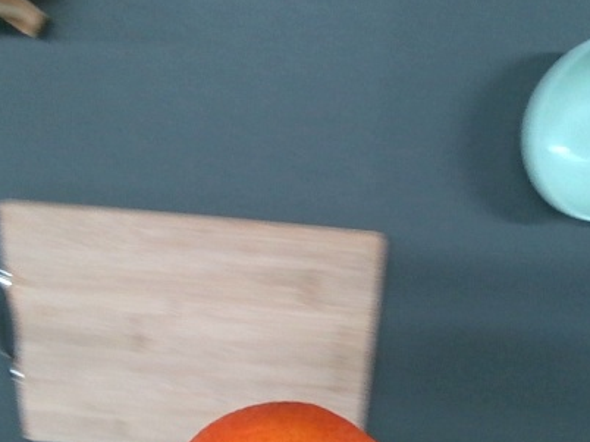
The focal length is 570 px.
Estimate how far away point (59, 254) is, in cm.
49.6
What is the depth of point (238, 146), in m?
0.469
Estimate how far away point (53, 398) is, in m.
0.548
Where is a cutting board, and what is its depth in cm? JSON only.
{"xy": [162, 322], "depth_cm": 51.5}
